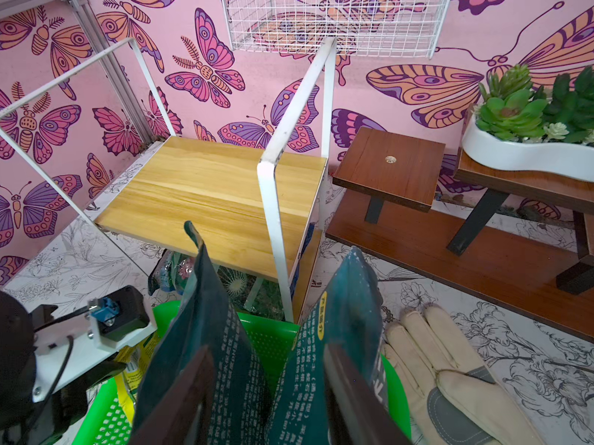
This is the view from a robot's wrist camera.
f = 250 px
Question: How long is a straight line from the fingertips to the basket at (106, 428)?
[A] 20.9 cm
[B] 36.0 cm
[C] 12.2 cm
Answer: B

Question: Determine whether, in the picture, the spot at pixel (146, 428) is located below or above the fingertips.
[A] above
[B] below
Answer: B

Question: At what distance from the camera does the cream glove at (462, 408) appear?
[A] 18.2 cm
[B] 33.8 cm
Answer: B

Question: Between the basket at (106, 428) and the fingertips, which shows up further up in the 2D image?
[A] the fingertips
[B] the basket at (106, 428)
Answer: A

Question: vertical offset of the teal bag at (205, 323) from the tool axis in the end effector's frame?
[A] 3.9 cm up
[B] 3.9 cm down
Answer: B

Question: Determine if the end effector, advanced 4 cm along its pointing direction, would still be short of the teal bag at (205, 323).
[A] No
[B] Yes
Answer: B

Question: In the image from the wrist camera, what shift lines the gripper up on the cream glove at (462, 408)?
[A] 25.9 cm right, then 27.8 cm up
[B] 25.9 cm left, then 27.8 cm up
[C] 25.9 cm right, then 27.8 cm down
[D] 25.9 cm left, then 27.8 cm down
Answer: C

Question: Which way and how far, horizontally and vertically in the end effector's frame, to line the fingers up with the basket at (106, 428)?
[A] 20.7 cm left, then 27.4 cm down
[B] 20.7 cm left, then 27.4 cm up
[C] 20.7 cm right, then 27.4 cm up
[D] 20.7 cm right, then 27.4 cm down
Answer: A

